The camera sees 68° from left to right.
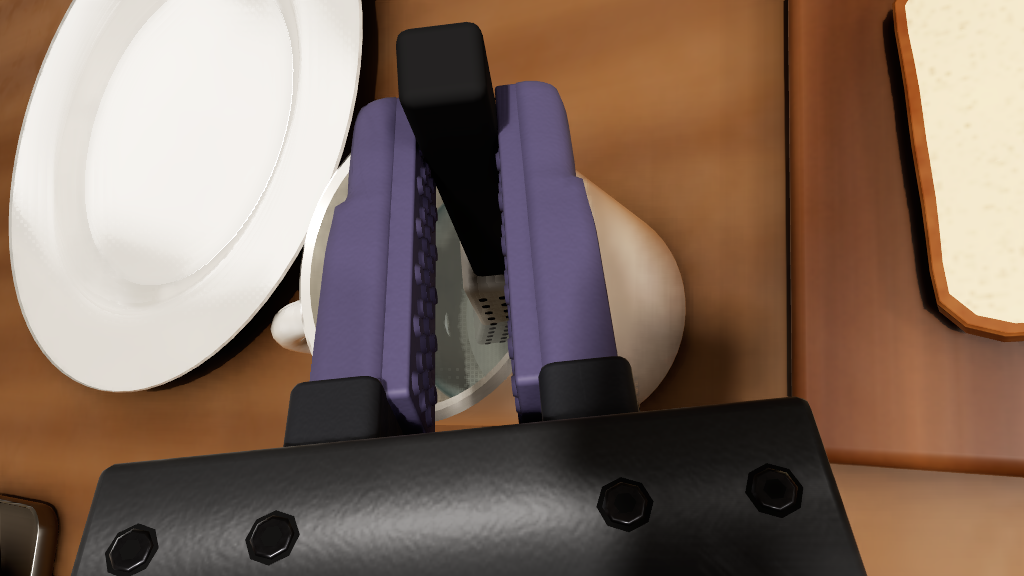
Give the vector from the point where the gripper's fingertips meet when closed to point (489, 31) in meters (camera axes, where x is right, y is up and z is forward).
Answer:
(-0.001, 0.077, 0.179)

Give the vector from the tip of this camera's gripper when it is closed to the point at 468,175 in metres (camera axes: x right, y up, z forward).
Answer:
(0.001, -0.009, -0.004)

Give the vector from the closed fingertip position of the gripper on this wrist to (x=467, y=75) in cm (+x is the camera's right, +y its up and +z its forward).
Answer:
(0.2, 0.1, -2.8)

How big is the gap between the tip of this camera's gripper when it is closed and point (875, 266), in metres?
0.129

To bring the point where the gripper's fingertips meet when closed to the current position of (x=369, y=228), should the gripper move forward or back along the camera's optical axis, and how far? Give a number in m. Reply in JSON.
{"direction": "back", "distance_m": 0.025}

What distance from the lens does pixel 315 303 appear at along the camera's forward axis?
0.662 ft

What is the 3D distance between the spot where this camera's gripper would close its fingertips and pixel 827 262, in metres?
0.125

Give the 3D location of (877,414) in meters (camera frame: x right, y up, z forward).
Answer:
(0.094, -0.032, 0.194)

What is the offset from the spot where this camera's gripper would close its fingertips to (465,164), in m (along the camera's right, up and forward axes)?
(0.001, -0.007, -0.009)

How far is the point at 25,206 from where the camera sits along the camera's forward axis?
1.467 ft

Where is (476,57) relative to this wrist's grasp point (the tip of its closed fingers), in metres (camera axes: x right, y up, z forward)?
(0.003, 0.004, -0.027)

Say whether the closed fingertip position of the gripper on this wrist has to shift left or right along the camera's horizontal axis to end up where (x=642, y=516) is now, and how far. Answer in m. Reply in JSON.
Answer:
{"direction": "right", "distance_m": 0.019}

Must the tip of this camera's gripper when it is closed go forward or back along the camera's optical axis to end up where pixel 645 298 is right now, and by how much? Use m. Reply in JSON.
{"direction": "forward", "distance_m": 0.080}

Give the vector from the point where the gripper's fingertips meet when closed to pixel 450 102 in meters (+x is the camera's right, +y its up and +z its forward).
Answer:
(0.000, -0.002, -0.027)

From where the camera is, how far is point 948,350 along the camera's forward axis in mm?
188

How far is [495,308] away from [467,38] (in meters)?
0.104

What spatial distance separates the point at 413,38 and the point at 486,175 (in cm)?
2.8

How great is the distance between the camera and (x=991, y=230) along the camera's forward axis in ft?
0.580

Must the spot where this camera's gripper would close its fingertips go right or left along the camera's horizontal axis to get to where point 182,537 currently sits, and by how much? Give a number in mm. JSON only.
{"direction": "left", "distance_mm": 22}
